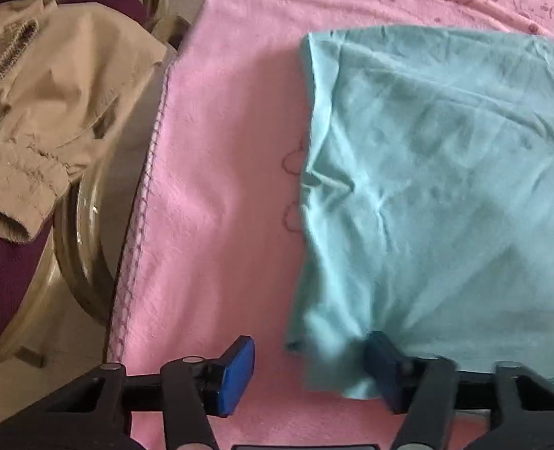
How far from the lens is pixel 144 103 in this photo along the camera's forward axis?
27.0 centimetres

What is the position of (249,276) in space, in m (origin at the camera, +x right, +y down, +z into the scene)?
(-0.014, 0.025, 0.185)

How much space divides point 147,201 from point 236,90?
0.099 m

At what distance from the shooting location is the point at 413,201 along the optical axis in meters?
0.177

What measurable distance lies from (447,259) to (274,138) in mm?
122

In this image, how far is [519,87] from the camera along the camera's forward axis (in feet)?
0.679

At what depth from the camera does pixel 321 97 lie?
0.206m

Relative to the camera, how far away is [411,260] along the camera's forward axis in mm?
164

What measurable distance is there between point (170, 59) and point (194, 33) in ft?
0.105

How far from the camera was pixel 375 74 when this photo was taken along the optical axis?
0.212 m

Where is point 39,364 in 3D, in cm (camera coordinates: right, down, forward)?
(-47.5, 26.0, 59.9)

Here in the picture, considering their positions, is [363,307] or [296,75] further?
[296,75]

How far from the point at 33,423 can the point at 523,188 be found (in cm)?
22.5

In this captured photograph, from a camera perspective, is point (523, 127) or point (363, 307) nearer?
point (363, 307)

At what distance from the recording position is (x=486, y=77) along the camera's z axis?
21.4 centimetres

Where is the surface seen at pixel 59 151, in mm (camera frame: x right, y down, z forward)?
(-130, -46, 196)

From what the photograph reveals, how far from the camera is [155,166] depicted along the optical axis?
0.761 feet

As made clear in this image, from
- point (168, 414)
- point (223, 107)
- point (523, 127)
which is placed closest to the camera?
point (168, 414)

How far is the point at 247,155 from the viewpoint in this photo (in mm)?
222

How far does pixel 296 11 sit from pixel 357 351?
0.909 feet

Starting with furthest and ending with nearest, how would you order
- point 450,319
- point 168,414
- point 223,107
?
point 223,107 > point 450,319 > point 168,414

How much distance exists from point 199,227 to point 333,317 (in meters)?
0.091

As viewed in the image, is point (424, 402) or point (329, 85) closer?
point (424, 402)
